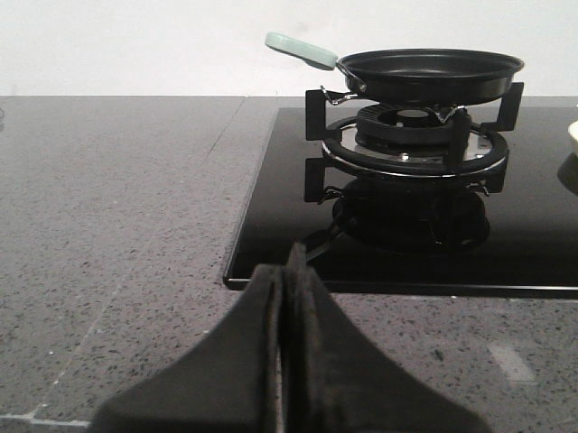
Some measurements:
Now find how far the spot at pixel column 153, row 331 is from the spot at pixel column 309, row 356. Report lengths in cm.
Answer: Approximately 16.6 cm.
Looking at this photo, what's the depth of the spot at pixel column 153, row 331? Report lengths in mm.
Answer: Estimated at 222 mm.
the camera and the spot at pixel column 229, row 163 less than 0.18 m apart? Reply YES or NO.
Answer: NO.
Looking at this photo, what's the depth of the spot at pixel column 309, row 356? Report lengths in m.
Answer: Somewhere near 0.077 m.
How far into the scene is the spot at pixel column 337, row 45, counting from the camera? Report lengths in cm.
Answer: 68.0 cm, roughly.
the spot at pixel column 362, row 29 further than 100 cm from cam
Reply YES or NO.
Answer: NO.
